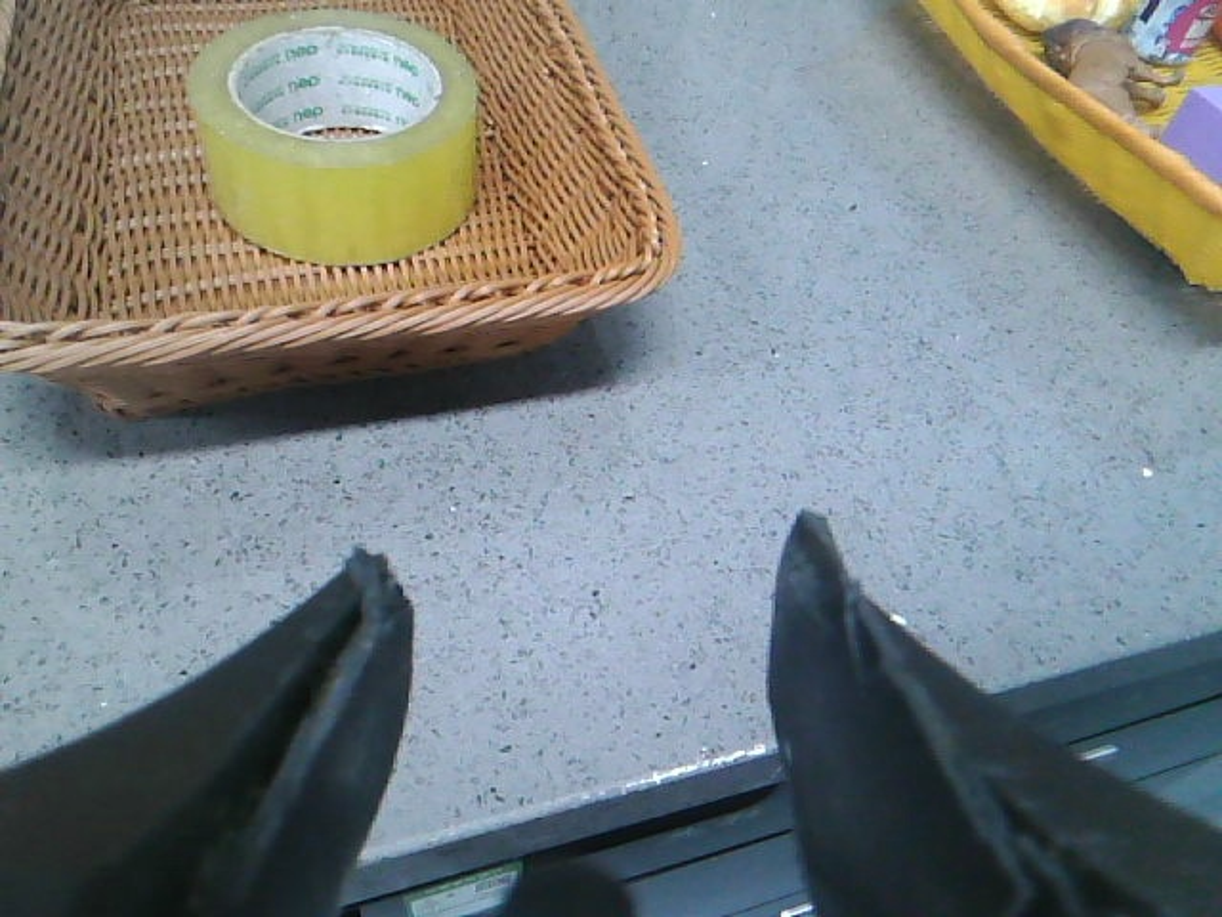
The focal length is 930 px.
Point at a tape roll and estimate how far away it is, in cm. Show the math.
Pixel: (367, 195)
Endpoints: (201, 137), (476, 137)
Span in pixels = 476 − 201 = 275 px
Actual span ≈ 10.2 cm
Distance from the camera = focal length × actual span ÷ span in pixels = 930 × 10.2 ÷ 275 = 34.5 cm
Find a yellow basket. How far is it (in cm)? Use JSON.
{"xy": [1142, 180], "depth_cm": 42.0}
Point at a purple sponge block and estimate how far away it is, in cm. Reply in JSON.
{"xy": [1194, 132], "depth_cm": 43.4}
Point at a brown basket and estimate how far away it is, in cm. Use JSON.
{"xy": [138, 300], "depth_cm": 36.0}
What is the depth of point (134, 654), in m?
0.285
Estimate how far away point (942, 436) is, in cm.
37.8
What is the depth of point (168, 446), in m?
0.333
